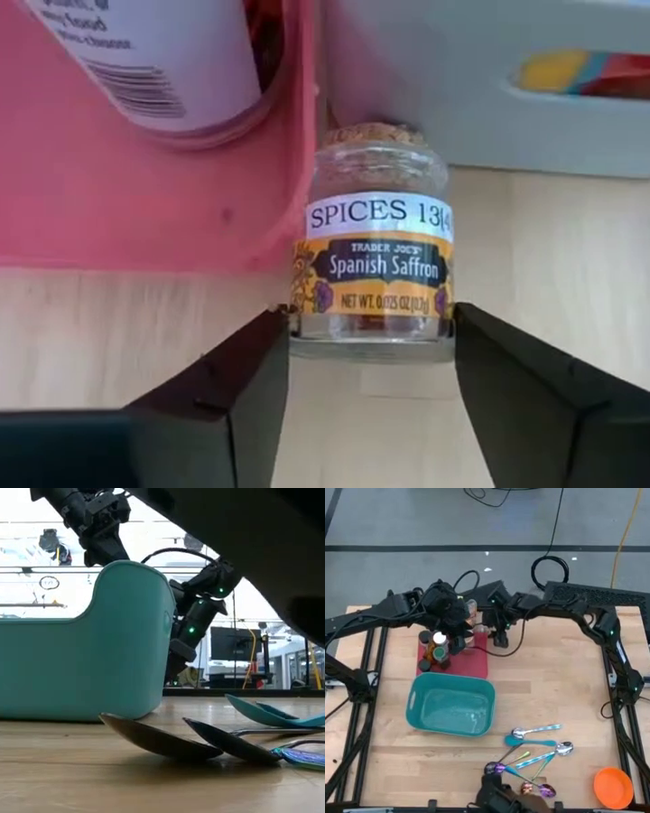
the white container at (156,62) relative to the jaws, all three axes please
[cm] 4.6 to the left, 6.0 up, 0.1 forward
